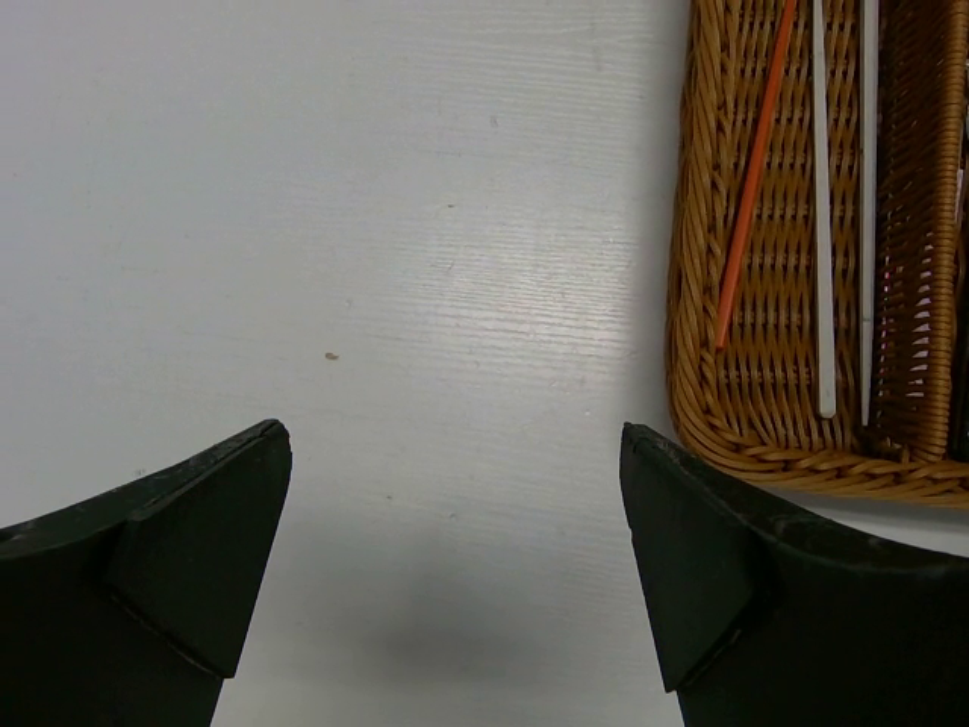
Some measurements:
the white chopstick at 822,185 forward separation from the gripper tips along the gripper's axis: 17.1 cm
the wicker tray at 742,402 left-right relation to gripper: right
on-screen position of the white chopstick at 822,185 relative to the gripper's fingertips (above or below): above
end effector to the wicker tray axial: 8.9 cm
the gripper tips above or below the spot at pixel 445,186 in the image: below
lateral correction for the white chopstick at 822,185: right
